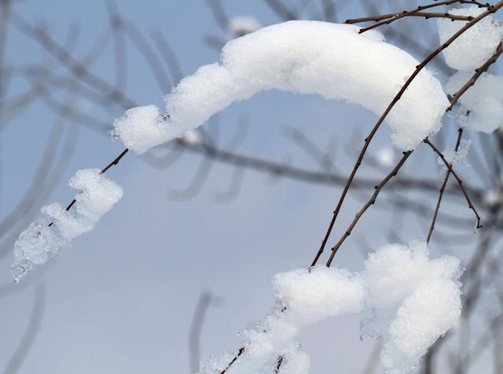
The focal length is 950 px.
distance from the surface at (248, 53) to the icy snow chunk at (300, 72) is roughly 3 centimeters
The direct distance between the surface at (483, 97) and the surface at (335, 72) works out to 11 centimeters.
The depth of the icy snow chunk at (300, 72) is 54 centimeters.
The distance from the camera to the surface at (483, 97) is 59 centimeters.
The depth of the surface at (335, 72) is 54 centimeters.
From the look of it, the surface at (248, 53) is 54 centimeters from the camera.
The z-distance from the camera to the surface at (473, 94) is 59 centimeters.
